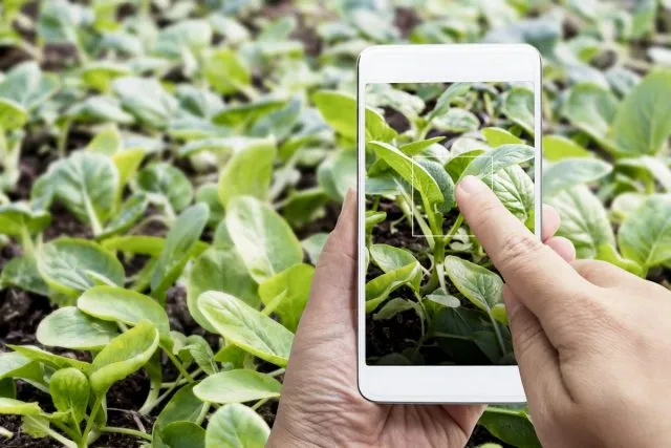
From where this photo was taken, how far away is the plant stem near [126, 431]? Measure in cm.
84.4 centimeters.
